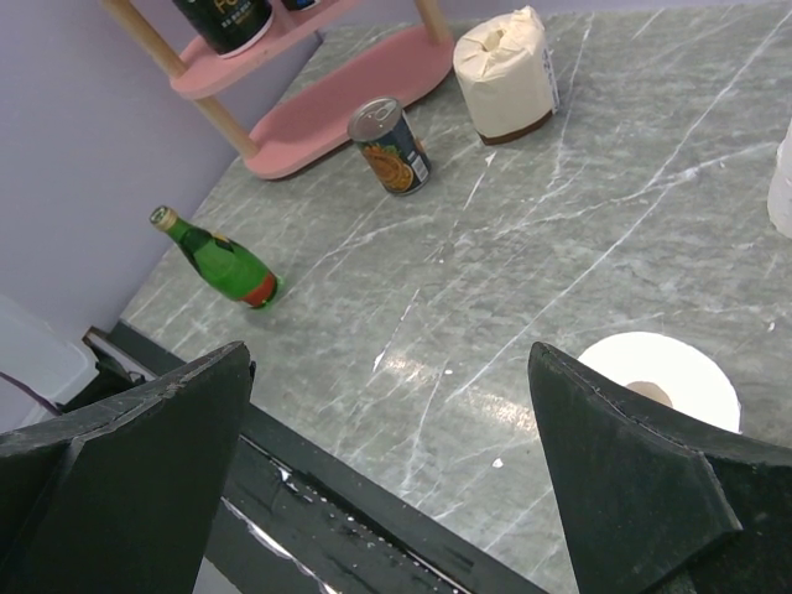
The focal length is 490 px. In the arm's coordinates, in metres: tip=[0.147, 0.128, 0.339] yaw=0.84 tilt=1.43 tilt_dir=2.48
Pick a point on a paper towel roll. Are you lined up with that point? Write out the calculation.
Paper towel roll: pixel (650, 364)
Spot straight below the gripper: (564, 503)
Error right in the image ≈ 0.085 m
Error up in the image ≈ 0.074 m
Image right, in the arm's axes = (cos(yaw), sin(yaw)) = (cos(0.84), sin(0.84)) = (0.667, 0.745)
Image up, in the arm's axes = (-sin(yaw), cos(yaw)) = (-0.745, 0.667)
Move = error right × image right + error up × image up = 0.085 × (0.667, 0.745) + 0.074 × (-0.745, 0.667) = (0.002, 0.113) m
Goal = tip + move = (0.147, 0.128) + (0.002, 0.113) = (0.149, 0.241) m
Distance to move = √(0.002² + 0.113²) = 0.113 m
Lined up (within 0.02 m)? 0.113 ≥ 0.02, so no
